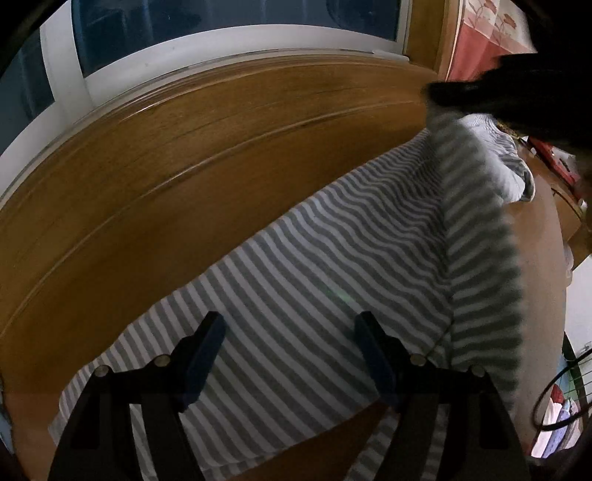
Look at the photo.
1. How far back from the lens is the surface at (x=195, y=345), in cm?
around 8.7 centimeters
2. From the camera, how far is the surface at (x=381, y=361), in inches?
around 3.2 inches
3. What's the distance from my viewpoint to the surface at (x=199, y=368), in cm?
around 8.2 centimeters
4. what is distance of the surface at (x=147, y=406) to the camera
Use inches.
around 1.9 inches
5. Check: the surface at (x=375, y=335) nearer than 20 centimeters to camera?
yes
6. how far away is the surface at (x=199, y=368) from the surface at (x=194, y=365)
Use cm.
around 0.5 centimeters
